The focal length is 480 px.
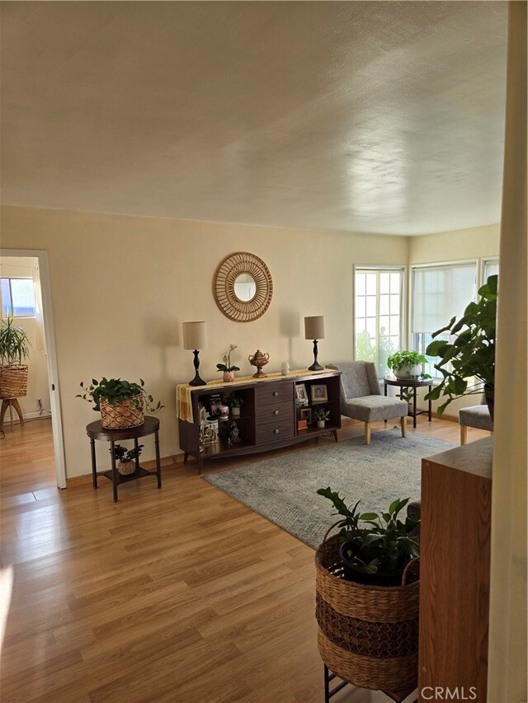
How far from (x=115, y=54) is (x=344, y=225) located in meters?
4.19

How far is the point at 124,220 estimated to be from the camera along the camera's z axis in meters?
4.52

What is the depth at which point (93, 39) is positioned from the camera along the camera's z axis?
1.49 metres

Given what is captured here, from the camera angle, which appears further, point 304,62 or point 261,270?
point 261,270

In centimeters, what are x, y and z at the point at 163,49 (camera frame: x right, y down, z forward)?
(-32, -97, 156)

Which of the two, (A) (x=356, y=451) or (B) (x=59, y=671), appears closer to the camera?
(B) (x=59, y=671)

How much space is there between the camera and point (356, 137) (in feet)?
8.20

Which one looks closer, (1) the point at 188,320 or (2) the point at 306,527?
(2) the point at 306,527

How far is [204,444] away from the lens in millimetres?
4887

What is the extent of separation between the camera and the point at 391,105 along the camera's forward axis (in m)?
2.11

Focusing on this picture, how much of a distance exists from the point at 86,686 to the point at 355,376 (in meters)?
4.53

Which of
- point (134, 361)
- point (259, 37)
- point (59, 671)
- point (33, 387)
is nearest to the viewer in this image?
point (259, 37)

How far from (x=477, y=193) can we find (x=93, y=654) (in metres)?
4.10

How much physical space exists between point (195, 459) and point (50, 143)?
3426mm

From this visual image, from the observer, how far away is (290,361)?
577 cm

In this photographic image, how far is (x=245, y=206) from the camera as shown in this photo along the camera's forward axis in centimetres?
421

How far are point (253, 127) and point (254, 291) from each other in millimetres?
3156

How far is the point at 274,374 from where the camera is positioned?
5.43 metres

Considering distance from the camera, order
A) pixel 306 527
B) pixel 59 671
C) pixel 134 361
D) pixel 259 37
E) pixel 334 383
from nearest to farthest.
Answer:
1. pixel 259 37
2. pixel 59 671
3. pixel 306 527
4. pixel 134 361
5. pixel 334 383

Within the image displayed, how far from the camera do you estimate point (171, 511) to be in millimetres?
3824

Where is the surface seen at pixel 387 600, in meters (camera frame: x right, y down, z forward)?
(0.40, 0.82, 1.59)

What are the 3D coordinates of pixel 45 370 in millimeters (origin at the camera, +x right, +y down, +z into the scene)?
(-3301, 287, 7328)

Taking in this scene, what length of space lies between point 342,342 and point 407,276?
156 centimetres
